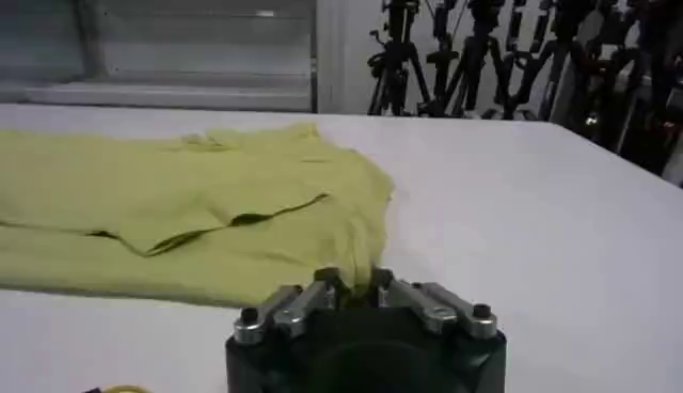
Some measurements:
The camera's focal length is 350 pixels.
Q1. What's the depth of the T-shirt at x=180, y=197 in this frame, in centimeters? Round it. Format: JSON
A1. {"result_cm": 32}

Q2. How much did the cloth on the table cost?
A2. The photo can't show what the cloth cost.

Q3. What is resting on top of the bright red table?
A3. The table is white, with a cloth on it.

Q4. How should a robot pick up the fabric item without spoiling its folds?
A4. Grip several layers together and lift slowly.

